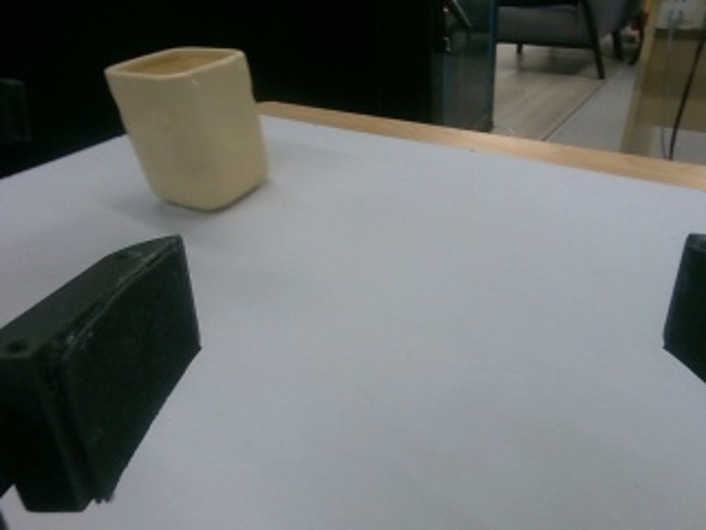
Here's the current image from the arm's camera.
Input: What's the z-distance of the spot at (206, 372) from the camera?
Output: roughly 10.2 inches
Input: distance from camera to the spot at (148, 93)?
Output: roughly 13.9 inches
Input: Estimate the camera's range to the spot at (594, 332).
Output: roughly 9.6 inches
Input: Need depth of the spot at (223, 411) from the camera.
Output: roughly 9.3 inches
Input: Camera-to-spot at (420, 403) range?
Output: roughly 8.8 inches
